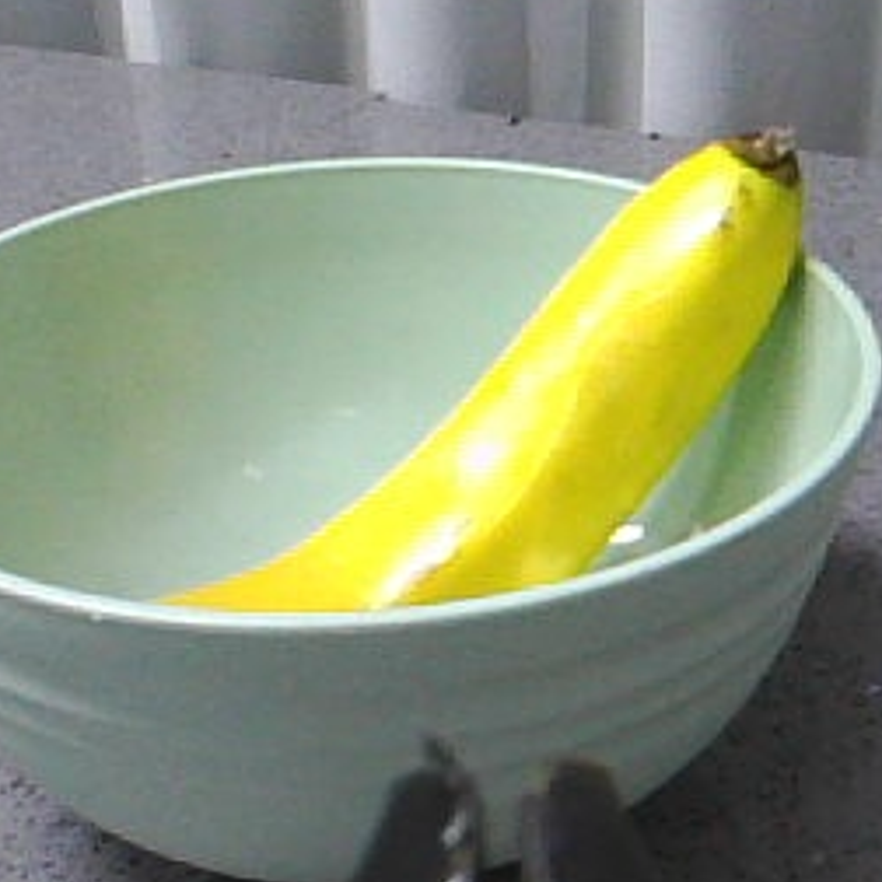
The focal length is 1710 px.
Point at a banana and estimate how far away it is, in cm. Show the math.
Location: (509, 502)
Edges: (485, 376), (615, 527)
Apparent size = √((615 - 485)² + (527 - 376)²) = 199 px
Physical size ≈ 4.1 cm
Distance = focal length × physical size / apparent size = 1710 × 4.1 / 199 = 35.2 cm
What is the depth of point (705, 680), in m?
0.279
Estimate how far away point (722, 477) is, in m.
0.365
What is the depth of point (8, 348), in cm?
37.4
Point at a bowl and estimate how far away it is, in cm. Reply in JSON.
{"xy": [110, 404], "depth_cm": 39.5}
